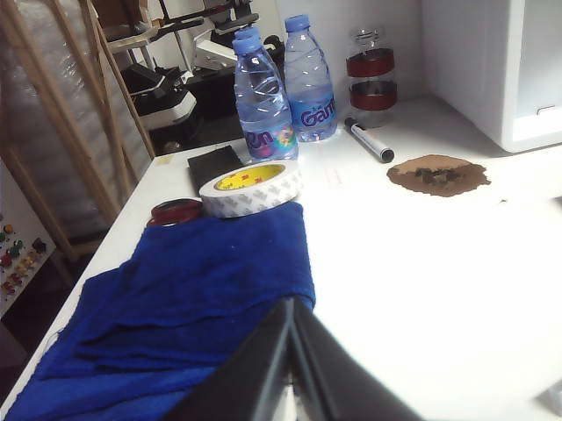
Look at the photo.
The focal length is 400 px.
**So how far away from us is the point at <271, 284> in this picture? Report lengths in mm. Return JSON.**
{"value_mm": 306}

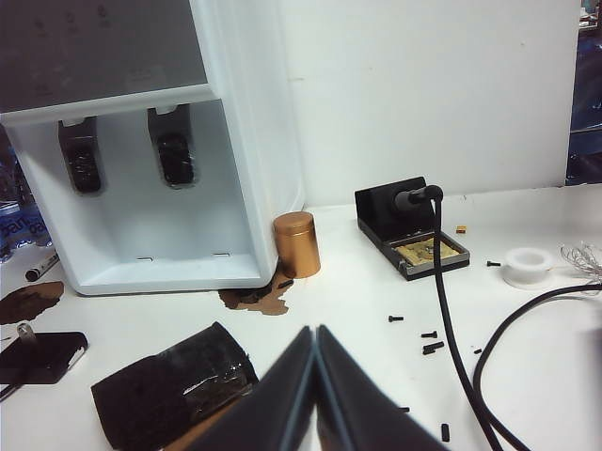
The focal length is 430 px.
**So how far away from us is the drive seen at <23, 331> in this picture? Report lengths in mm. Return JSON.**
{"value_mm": 403}

